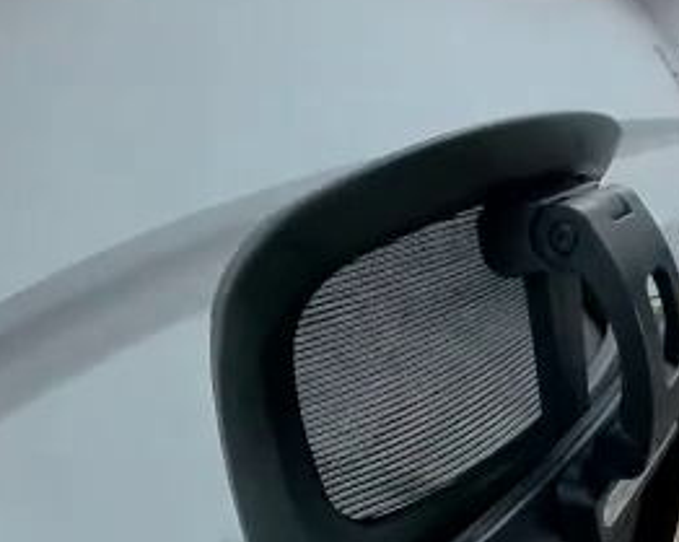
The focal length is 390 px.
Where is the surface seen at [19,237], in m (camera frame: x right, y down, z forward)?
(-0.623, -0.097, 0.674)

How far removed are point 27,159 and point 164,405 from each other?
0.614 metres

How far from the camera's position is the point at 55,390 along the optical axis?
738 mm

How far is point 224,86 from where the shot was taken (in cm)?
95.9

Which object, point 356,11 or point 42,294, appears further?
point 356,11

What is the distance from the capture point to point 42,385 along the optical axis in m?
0.732

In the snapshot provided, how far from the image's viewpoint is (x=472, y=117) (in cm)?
128.5

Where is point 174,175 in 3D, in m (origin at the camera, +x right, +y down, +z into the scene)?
(-0.350, -0.215, 0.834)

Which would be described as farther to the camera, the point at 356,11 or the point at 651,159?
the point at 651,159

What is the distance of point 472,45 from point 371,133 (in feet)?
2.563

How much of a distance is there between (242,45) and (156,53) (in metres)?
0.223

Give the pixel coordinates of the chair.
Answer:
(415, 361)

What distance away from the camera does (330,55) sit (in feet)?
3.717

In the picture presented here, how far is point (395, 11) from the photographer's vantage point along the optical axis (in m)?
1.344

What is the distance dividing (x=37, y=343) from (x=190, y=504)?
1.657 ft

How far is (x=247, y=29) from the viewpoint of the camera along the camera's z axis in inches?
41.68

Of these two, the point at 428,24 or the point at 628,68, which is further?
the point at 628,68

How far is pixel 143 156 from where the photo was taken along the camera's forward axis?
0.823 metres
